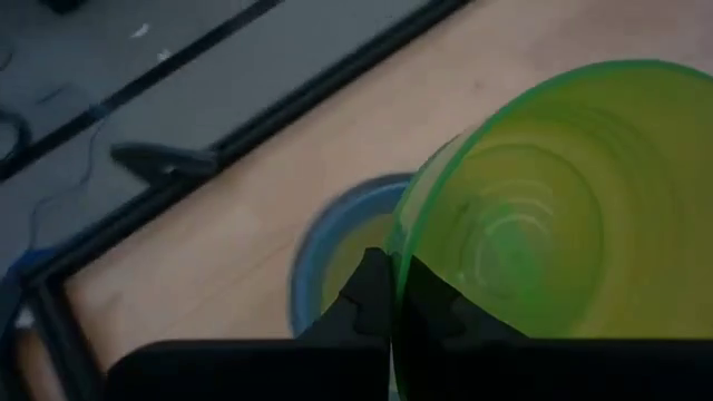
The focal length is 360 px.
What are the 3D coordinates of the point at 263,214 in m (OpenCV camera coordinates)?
(-0.090, 0.010, 0.340)

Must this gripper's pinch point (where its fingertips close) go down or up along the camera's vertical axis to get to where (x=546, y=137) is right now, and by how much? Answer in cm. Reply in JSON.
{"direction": "up", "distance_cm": 4.3}

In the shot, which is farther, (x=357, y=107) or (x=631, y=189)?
(x=357, y=107)

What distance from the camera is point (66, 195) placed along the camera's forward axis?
1.181 metres

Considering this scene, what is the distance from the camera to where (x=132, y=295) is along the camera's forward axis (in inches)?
12.68

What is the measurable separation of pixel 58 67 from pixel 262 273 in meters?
1.612

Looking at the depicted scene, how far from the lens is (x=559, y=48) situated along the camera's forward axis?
0.383 m

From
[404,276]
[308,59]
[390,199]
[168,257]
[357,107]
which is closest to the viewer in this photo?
[404,276]

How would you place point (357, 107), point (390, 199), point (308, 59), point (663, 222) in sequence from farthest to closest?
point (308, 59), point (357, 107), point (390, 199), point (663, 222)

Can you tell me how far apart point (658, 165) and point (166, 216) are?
36.7 centimetres

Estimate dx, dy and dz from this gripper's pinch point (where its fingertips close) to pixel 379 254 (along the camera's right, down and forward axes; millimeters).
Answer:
(-4, -5, -8)

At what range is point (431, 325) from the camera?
6.5cm

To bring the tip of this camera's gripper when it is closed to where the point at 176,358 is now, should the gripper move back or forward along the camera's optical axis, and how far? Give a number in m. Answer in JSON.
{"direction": "back", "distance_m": 0.075}

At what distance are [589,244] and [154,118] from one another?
1428mm

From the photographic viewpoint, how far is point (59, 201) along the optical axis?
1176mm

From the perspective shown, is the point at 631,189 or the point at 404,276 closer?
the point at 404,276

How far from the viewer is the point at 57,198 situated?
117.8cm

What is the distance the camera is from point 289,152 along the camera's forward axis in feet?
1.184

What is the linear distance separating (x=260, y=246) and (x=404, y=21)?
0.278 m

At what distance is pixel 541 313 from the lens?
144mm

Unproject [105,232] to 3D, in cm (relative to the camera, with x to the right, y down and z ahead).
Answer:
(-23.4, 2.6, 33.0)

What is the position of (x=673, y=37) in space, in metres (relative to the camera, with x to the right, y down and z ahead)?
(0.333, -0.176, 0.378)

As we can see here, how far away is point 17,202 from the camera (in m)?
1.183

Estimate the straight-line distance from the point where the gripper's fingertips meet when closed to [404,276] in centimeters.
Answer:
2.5

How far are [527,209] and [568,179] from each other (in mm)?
19

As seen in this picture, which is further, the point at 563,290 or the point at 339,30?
the point at 339,30

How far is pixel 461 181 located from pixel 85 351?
1.131 ft
